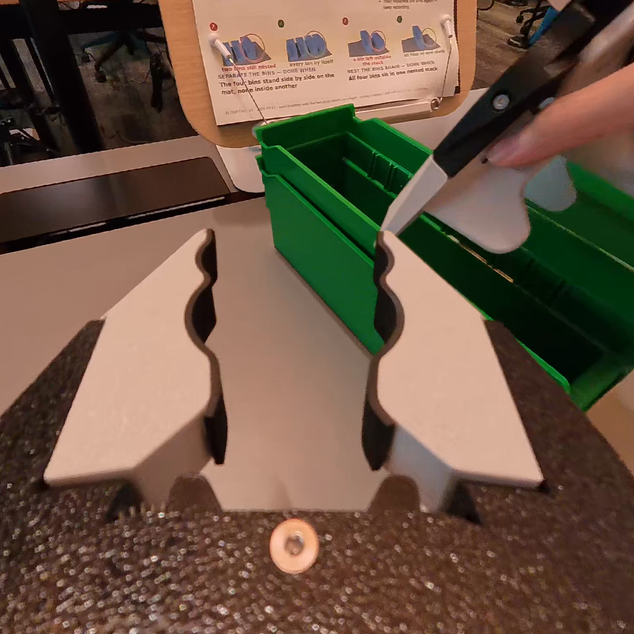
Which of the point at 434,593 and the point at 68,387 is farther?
the point at 68,387

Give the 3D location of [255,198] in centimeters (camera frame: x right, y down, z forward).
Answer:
(-7.7, -14.8, 46.0)

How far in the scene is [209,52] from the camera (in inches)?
12.74

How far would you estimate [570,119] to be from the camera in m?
0.146

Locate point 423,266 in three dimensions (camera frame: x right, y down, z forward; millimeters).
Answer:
(30, -16, 114)

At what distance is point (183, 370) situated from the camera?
8.0cm

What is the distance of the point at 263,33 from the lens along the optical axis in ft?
1.099

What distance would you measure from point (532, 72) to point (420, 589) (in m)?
0.174

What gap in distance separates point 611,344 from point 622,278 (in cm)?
4.7

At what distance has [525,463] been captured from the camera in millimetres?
69

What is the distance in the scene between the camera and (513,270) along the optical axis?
0.289 m

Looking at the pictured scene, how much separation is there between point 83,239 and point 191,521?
16.78 inches

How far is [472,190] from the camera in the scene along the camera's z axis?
19.2cm

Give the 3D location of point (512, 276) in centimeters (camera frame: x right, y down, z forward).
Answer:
(13.9, -3.3, 29.3)

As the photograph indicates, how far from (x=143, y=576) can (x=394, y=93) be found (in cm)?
45.0

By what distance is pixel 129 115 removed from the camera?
1984mm

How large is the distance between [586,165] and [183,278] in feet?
0.615

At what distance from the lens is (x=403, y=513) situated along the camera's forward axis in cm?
5.8

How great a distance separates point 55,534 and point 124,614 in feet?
0.057
